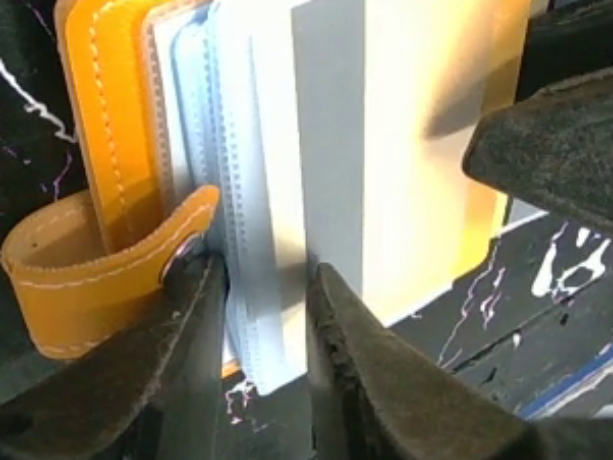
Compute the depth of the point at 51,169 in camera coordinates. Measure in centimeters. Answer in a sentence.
Looking through the camera, the point at 51,169 is about 11.8 centimeters away.
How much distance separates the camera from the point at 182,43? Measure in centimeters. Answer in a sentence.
Looking through the camera, the point at 182,43 is about 10.6 centimeters away.
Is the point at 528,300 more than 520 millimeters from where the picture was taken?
no
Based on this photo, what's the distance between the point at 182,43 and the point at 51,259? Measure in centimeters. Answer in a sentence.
A string stretched from the point at 182,43 to the point at 51,259 would measure 4.0 centimeters.
